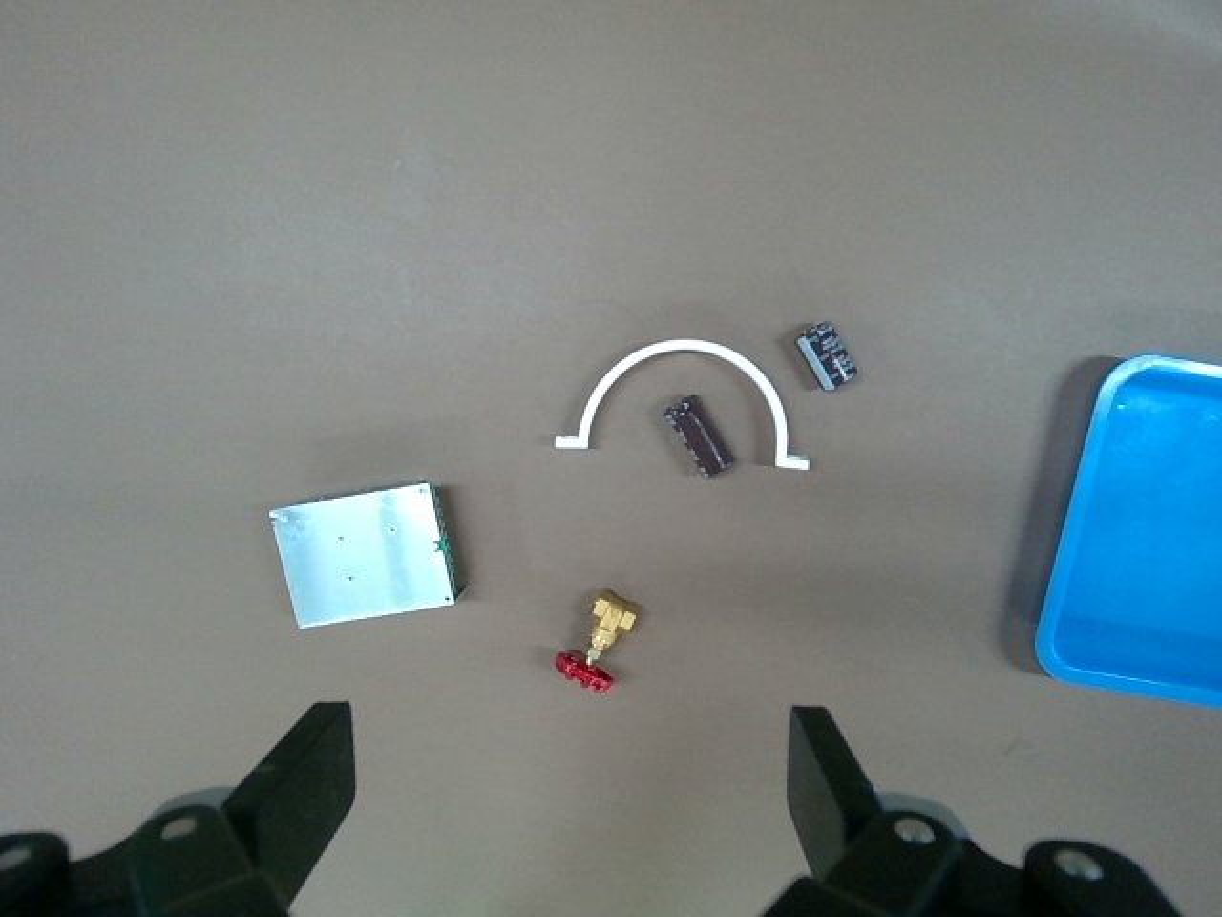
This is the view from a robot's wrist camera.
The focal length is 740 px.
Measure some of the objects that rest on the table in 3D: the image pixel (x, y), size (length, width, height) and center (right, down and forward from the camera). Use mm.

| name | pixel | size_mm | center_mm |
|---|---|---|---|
| brass valve | [613, 616] | [54, 34, 27] | [-5, 138, 607] |

